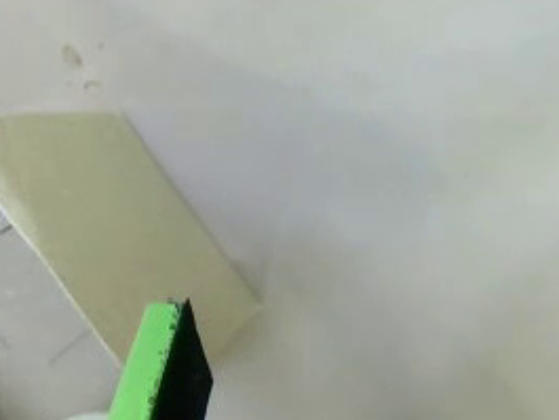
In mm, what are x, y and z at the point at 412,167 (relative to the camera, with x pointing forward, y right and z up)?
(236, 41, 13)

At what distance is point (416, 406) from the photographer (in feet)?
0.789

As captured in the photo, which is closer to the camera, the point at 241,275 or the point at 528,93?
the point at 528,93

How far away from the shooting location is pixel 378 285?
24.1 cm

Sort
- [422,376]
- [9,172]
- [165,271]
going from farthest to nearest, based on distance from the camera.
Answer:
[422,376] > [165,271] > [9,172]

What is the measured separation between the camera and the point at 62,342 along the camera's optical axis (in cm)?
27.5

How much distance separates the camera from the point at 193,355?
0.135m

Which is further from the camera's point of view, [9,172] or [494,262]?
[494,262]

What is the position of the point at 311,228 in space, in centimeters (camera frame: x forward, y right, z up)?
(24.6, 1.0, -0.6)

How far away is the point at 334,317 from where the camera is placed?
0.807ft

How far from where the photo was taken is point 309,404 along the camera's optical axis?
0.251 metres

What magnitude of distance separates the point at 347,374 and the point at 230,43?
11.5cm

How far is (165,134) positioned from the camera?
0.847 feet

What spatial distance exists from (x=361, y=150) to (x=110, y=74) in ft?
0.305

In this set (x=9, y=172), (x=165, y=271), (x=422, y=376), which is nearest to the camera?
(x=9, y=172)

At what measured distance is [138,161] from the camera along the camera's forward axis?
24.7 cm

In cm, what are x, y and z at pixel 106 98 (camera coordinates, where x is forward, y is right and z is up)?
(26.3, -6.1, 3.8)

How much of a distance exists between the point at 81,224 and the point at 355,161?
9.1 cm

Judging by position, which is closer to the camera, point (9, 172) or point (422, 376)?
point (9, 172)

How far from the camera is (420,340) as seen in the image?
23.9 cm

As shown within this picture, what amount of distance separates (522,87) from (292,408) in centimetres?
12.9

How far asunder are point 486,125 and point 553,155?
2.3 centimetres

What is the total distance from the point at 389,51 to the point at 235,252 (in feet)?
0.271
